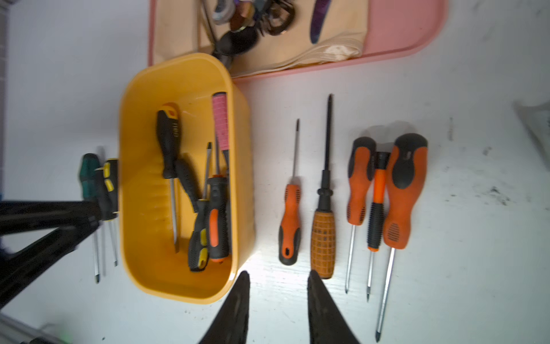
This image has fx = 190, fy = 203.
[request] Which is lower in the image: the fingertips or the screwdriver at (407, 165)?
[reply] The fingertips.
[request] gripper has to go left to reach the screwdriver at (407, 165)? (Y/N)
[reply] N.
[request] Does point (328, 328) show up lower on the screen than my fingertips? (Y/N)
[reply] Y.
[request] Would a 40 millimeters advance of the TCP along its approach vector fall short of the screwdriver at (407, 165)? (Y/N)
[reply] Y.
